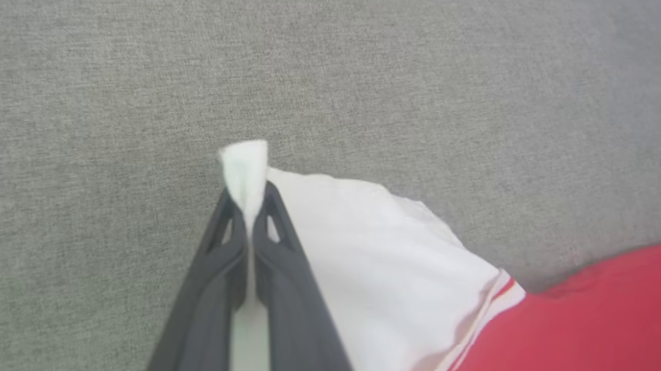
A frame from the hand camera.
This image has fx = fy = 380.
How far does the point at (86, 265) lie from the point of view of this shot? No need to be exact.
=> Close to 15 cm.
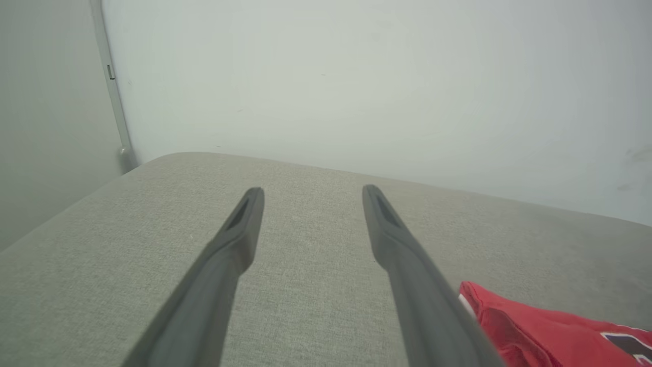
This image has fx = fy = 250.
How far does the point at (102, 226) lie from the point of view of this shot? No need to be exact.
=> Close to 29 cm.
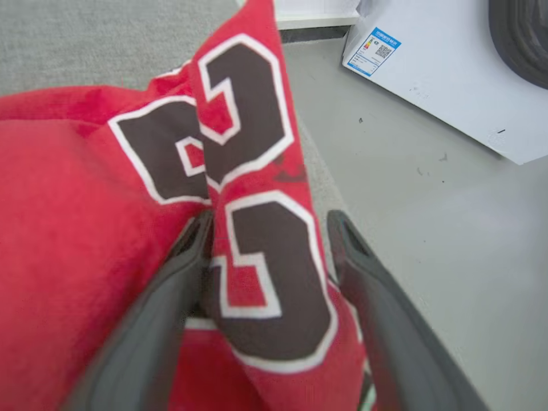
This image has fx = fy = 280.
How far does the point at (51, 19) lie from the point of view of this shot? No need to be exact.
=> Close to 12 cm.
